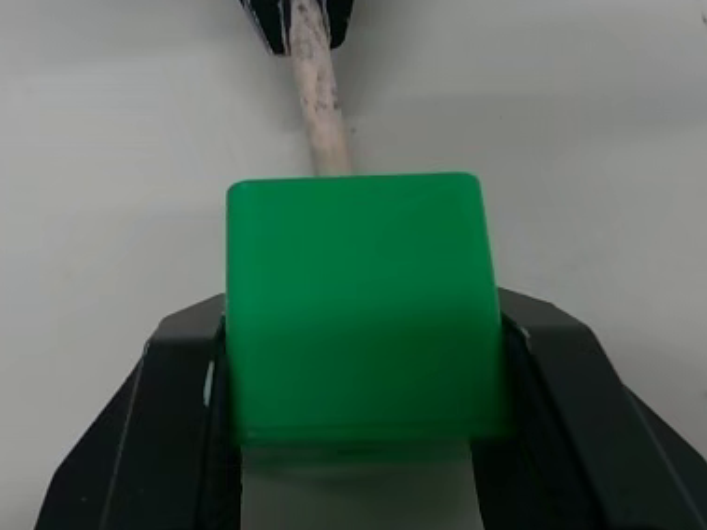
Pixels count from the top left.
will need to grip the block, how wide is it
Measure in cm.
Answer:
2.7 centimetres
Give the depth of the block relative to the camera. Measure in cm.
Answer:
7.3 centimetres
